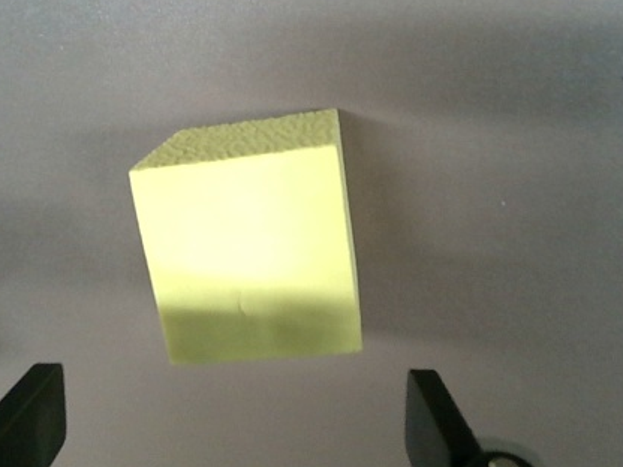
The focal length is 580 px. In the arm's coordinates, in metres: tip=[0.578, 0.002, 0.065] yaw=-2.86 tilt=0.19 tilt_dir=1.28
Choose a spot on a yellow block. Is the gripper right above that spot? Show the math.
Yellow block: at (243, 201)
Where the gripper would land: (243, 371)
Error right in the image ≈ 0.001 m
Error up in the image ≈ 0.055 m
Image right, in the arm's axes = (cos(yaw), sin(yaw)) = (cos(-2.86), sin(-2.86)) = (-0.961, -0.278)
Image up, in the arm's axes = (-sin(yaw), cos(yaw)) = (0.278, -0.961)
Move = error right × image right + error up × image up = 0.001 × (-0.961, -0.278) + 0.055 × (0.278, -0.961) = (0.014, -0.053) m
Target = tip + move = (0.578, 0.002) + (0.014, -0.053) = (0.592, -0.051) m
Distance to move = √(0.014² + (-0.053)²) = 0.055 m
Lined up (within 0.02 m)? 0.055 ≥ 0.02, so no
